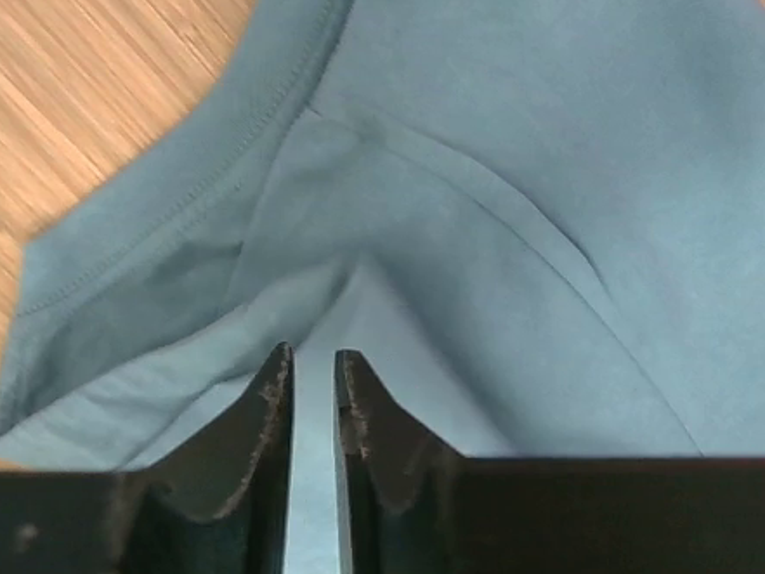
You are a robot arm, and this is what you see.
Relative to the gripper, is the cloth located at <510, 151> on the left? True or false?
False.
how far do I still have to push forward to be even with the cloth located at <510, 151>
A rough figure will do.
Along where the gripper points, the separation between its tips and the cloth located at <510, 151> is 0.08 m.
